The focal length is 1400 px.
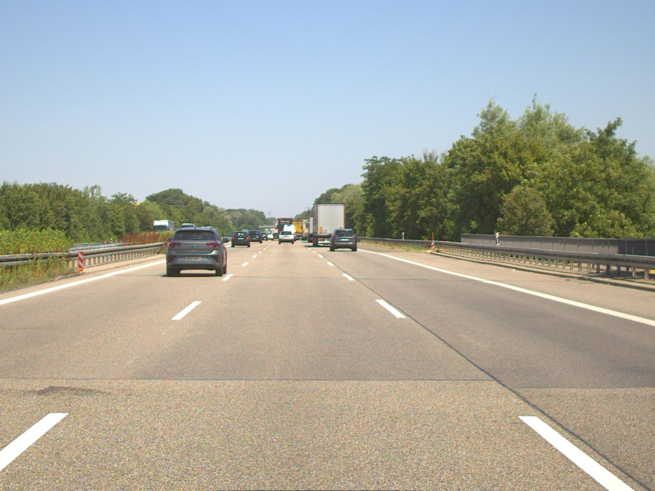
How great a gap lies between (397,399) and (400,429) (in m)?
1.79

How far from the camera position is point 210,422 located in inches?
437

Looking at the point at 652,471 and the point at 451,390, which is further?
the point at 451,390

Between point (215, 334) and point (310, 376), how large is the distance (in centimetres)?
608

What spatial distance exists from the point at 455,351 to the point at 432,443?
7.44 metres

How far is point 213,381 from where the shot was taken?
1414 centimetres

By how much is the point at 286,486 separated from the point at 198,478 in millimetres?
653

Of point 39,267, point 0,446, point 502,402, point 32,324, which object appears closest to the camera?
point 0,446

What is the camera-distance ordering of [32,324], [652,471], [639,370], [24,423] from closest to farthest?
1. [652,471]
2. [24,423]
3. [639,370]
4. [32,324]

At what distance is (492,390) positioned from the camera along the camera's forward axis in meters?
13.5

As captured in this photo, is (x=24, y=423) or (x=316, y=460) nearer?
(x=316, y=460)

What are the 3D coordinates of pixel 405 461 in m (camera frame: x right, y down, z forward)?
(0.51, 1.42, 9.31)

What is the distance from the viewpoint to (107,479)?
28.2ft

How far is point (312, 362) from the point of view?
1606 cm

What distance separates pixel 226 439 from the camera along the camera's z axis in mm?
10104

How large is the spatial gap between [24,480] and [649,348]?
1122 cm

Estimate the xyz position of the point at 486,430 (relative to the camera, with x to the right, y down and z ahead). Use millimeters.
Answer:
(1222, 1414, 10798)

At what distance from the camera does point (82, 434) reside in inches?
407

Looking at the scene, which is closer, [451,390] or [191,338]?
[451,390]

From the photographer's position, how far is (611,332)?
2061 centimetres

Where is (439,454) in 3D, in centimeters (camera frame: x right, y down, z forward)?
(77, 143, 968)

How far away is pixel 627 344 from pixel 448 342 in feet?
7.84

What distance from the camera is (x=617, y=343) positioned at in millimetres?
18824
